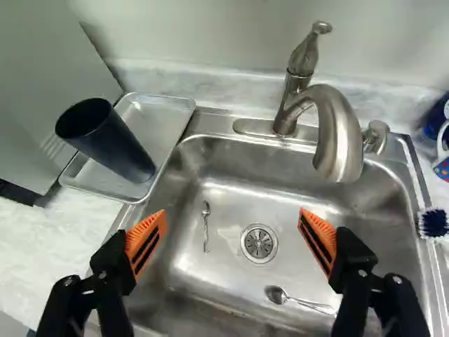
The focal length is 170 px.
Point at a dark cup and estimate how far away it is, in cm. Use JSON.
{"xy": [102, 128], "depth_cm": 24.1}
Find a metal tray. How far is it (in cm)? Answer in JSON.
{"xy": [158, 119], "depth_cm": 48.1}
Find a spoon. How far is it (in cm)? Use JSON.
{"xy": [275, 293], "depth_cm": 44.9}
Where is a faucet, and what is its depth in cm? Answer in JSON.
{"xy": [339, 154], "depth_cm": 17.9}
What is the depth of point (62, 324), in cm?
7.8
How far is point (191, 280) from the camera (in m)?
0.48
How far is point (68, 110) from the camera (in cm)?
26.3
